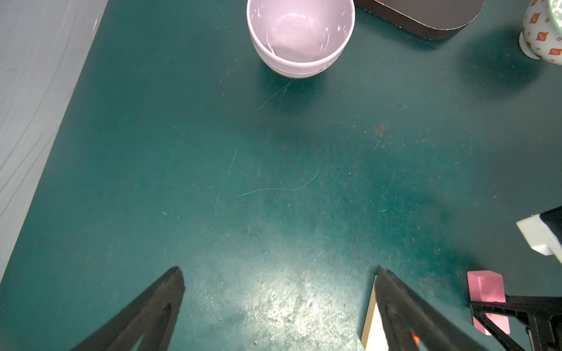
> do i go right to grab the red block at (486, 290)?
yes
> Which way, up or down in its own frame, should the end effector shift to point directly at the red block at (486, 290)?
down
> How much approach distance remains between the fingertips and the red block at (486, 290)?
roughly 0.080 meters
